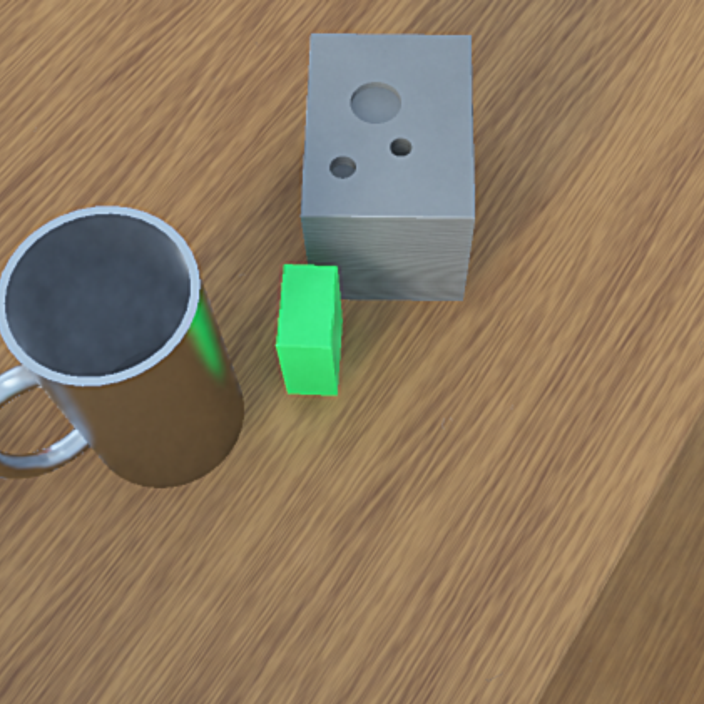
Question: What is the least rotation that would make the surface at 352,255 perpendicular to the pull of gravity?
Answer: 90 deg.

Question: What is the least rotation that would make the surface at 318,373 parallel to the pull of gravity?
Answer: 0 deg.

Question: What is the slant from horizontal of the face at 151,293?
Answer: 90 deg.

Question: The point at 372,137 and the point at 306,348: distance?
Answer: 9 centimetres.

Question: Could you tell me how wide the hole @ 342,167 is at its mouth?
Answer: 1 centimetre.

